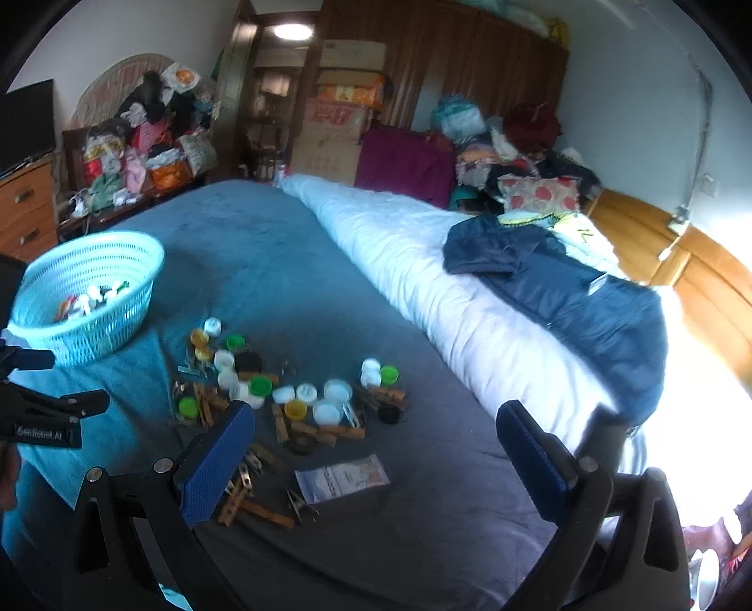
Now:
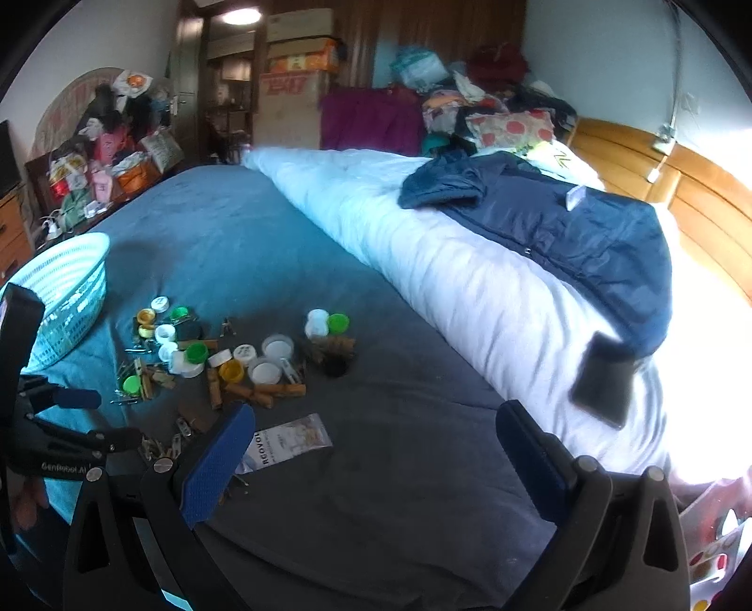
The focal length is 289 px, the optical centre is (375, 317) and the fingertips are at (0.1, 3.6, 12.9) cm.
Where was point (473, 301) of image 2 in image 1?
[506, 372]
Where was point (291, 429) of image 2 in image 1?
[356, 467]
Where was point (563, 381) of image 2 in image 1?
[571, 442]
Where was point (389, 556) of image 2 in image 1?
[435, 572]
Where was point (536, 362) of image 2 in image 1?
[552, 426]
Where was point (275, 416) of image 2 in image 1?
[339, 455]
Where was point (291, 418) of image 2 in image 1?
[354, 457]
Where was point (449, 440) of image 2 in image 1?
[480, 483]
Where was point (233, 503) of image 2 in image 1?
[302, 528]
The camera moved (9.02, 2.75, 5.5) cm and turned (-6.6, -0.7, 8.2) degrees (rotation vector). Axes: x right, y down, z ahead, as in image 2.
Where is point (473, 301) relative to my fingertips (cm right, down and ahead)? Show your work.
In image 1: (506, 372)
Lens distortion: too large to triangulate
Depth ≈ 35.9 cm
Right of the camera ≈ 12.7 cm
Down from the camera ≈ -2.0 cm
Offset = (right, down, depth) - fingertips = (12.7, -2.0, 35.9) - (0.1, 3.6, 12.9) = (12.6, -5.6, 23.0) cm
If I closed now, would that point be between the fingertips? no
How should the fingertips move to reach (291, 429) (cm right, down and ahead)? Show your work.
In image 1: (356, 467)
Lens distortion: too large to triangulate
Depth ≈ 27.4 cm
Right of the camera ≈ -8.7 cm
Down from the camera ≈ 11.6 cm
Offset = (right, down, depth) - fingertips = (-8.7, 11.6, 27.4) - (0.1, 3.6, 12.9) = (-8.8, 8.0, 14.5) cm
If I closed now, would that point be between the fingertips? no
